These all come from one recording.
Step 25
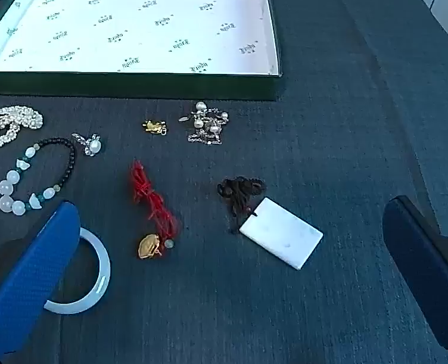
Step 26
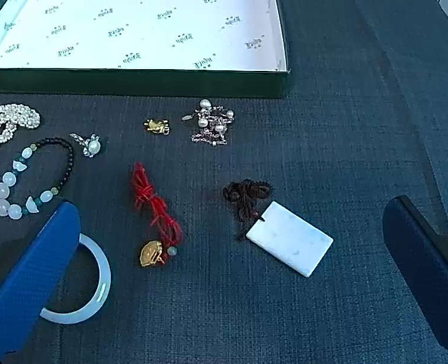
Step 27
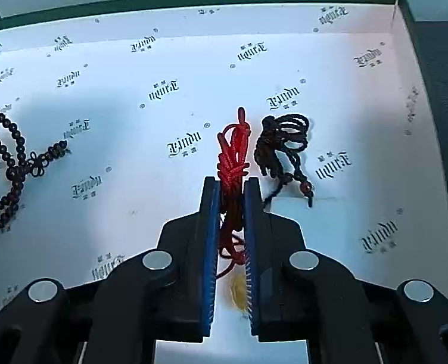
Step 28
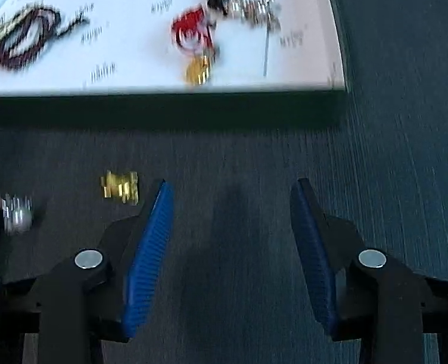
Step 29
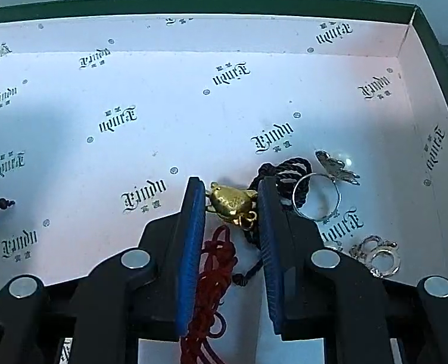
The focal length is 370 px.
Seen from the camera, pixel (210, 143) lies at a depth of 15.8 cm.
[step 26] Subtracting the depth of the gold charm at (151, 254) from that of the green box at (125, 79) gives 5.3 cm.
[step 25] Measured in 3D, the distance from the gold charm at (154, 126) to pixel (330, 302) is 20.7 cm.
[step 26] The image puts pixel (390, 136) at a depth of 30.9 cm.
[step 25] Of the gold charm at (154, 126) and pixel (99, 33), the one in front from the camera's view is the gold charm at (154, 126).
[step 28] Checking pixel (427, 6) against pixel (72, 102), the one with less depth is pixel (72, 102).
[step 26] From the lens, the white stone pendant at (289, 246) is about 25.7 cm away.
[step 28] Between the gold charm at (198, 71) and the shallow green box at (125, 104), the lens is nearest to the shallow green box.
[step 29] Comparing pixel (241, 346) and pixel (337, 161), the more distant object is pixel (337, 161).
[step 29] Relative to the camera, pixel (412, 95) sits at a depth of 15.7 cm.
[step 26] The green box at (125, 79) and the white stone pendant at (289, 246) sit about 19.3 cm from each other.
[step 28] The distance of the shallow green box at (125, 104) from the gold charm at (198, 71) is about 5.3 cm.
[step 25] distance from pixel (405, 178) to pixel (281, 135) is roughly 12.2 cm
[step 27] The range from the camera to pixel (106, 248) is 17.5 cm.
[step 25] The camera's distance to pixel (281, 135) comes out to 32.4 cm.
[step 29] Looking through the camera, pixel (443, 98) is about 13.0 cm away.
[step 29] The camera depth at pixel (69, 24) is 17.3 cm.
